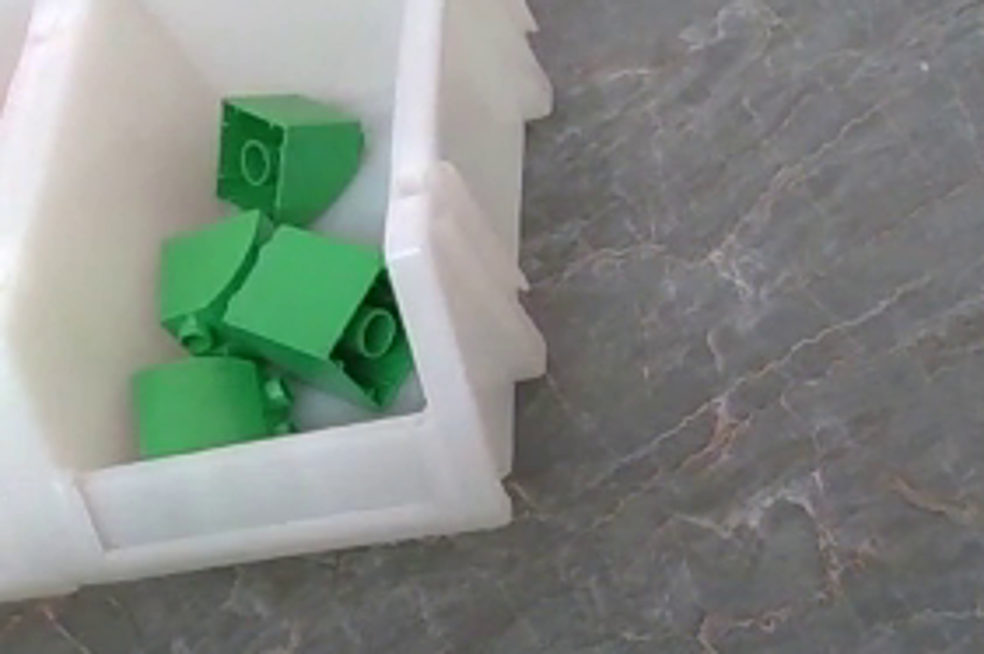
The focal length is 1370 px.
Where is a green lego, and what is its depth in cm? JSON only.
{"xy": [288, 162], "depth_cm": 39.8}
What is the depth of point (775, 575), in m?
0.308
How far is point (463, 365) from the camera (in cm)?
29.8
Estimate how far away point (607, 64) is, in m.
0.403
